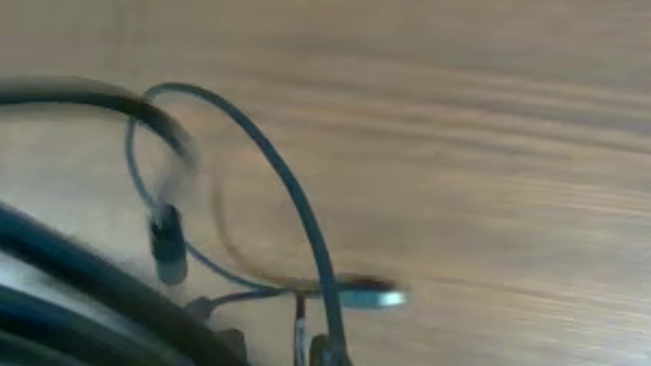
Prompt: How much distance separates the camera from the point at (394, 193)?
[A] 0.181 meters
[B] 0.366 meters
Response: B

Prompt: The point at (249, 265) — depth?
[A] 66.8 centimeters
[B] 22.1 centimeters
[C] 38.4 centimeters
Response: C

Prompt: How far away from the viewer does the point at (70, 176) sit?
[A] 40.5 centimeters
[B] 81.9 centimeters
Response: A

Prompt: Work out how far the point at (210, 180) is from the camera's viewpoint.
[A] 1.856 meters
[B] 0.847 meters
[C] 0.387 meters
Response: C

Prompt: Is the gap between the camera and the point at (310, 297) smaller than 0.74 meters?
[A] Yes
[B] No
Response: A

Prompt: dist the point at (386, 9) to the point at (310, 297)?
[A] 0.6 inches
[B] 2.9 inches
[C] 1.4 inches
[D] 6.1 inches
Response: D

